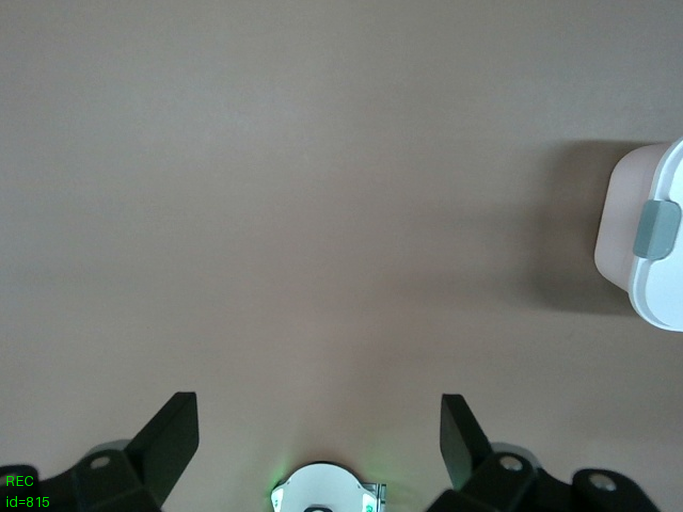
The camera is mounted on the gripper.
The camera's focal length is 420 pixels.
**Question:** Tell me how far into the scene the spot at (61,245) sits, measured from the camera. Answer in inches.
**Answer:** 25.8 in

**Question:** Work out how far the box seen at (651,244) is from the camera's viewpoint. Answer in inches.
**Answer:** 18.0 in

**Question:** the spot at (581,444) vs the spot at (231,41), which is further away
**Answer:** The spot at (581,444)

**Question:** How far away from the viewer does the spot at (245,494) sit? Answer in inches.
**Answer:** 29.9 in

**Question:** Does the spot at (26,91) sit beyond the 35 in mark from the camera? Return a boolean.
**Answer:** False

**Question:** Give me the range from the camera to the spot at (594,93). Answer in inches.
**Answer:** 22.3 in

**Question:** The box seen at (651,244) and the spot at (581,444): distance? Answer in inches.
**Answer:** 16.5 in

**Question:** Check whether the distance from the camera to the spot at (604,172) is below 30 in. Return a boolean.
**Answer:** True

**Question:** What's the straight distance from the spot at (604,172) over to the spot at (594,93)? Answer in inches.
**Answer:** 4.4 in

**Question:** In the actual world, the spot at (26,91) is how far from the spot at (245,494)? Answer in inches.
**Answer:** 29.7 in

